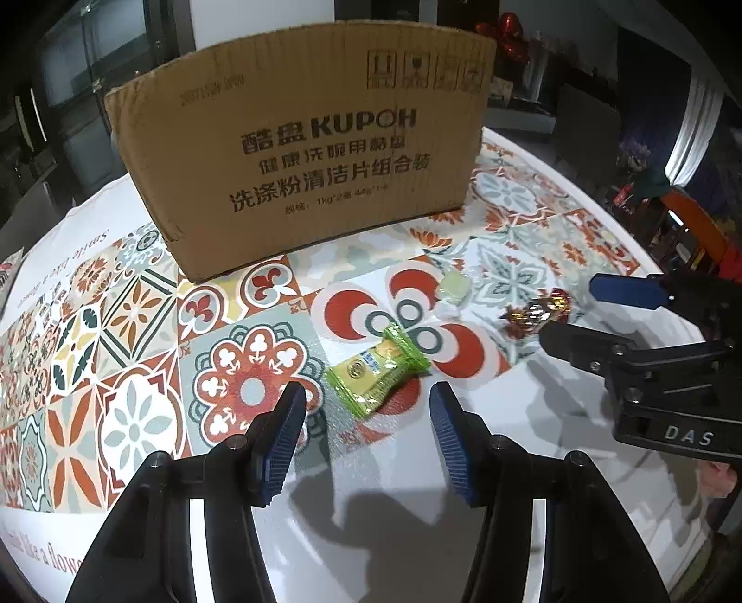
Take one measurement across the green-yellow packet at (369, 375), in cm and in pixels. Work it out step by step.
Physical span ≈ 4.7 cm
Endpoints: (340, 398), (413, 343)
Span in pixels = √((413 − 340)² + (398 − 343)²) = 91 px
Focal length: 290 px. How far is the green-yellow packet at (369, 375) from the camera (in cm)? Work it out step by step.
Distance = focal length × physical span ÷ span in pixels = 290 × 4.7 ÷ 91 = 15.0 cm
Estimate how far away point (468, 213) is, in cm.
23.0
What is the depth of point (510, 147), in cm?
33.4
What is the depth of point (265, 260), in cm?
19.8
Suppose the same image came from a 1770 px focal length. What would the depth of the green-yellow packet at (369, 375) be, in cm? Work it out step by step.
Distance = focal length × physical span ÷ span in pixels = 1770 × 4.7 ÷ 91 = 91.4 cm
